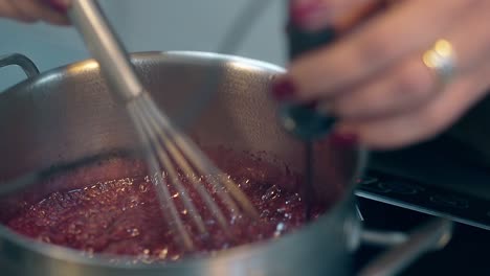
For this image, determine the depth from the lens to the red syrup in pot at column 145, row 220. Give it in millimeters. Approximately 662 millimeters
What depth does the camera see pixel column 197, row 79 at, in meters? Approximately 0.70 meters
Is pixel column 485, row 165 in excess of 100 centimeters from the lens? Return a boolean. False
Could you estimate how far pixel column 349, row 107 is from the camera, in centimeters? Approximately 51 centimeters
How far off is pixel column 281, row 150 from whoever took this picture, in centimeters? Approximately 70 centimeters
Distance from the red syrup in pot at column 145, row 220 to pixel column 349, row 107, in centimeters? Approximately 20 centimeters
